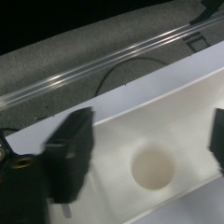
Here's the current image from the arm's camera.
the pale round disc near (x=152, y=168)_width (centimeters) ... 5.6
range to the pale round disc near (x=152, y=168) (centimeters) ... 27.3
